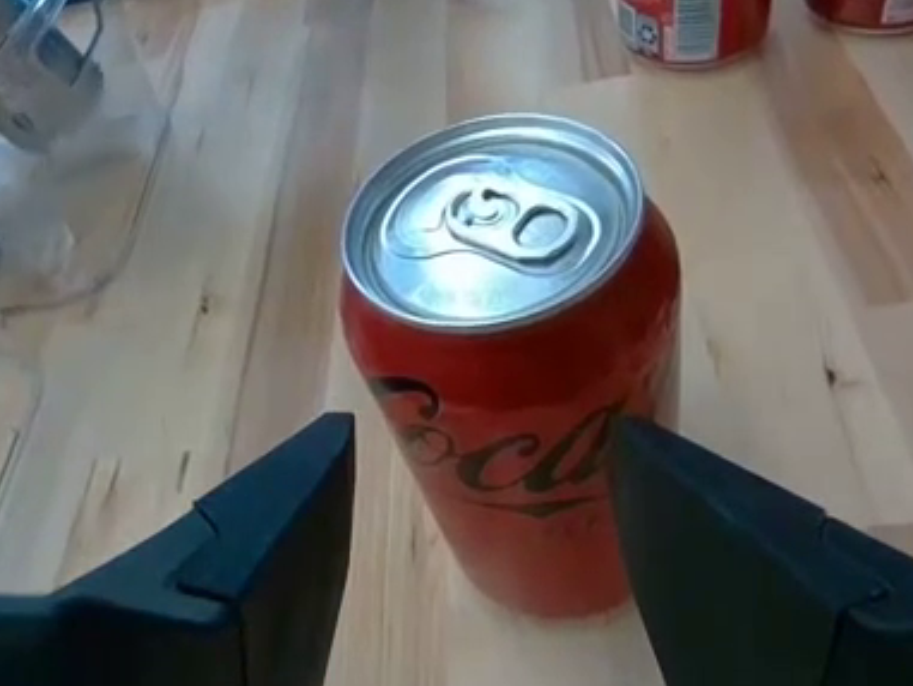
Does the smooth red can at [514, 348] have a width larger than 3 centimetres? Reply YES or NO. YES
